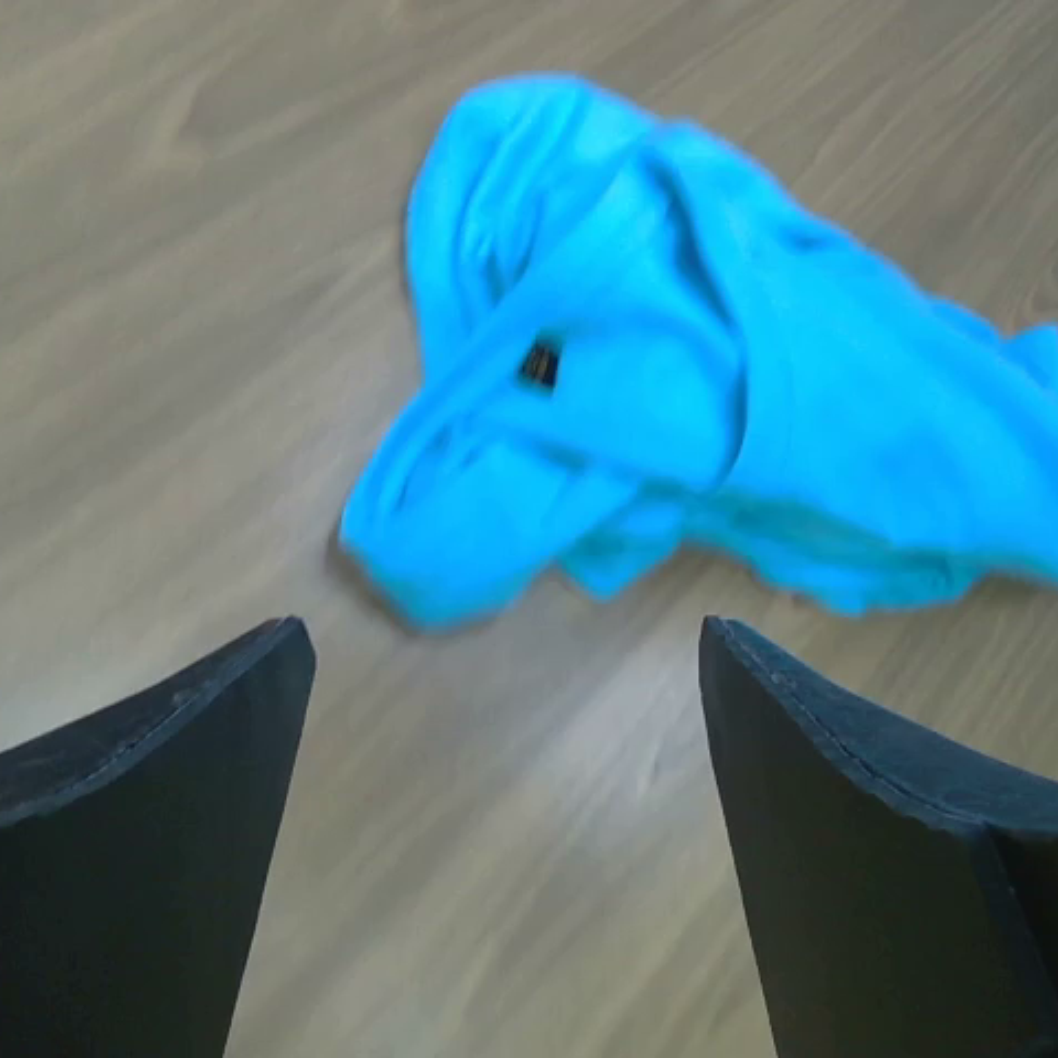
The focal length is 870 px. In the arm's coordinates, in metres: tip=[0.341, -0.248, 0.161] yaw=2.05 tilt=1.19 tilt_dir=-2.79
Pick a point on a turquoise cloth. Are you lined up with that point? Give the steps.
Turquoise cloth: at (763, 397)
Where the gripper would land if lowered straight down: (393, 710)
Gap right in the picture ≈ 0.103 m
Gap up in the picture ≈ 0.092 m
Picture right, in the arm's axes = (cos(yaw), sin(yaw)) = (cos(2.05), sin(2.05)) = (-0.461, 0.887)
Picture up, in the arm's axes = (-sin(yaw), cos(yaw)) = (-0.887, -0.461)
Move = gap right × picture right + gap up × picture up = 0.103 × (-0.461, 0.887) + 0.092 × (-0.887, -0.461) = (-0.129, 0.049) m
Target = tip + move = (0.341, -0.248) + (-0.129, 0.049) = (0.212, -0.199) m
Distance to move = √((-0.129)² + 0.049²) = 0.138 m
Lined up (within 0.02 m)? 0.138 ≥ 0.02, so no
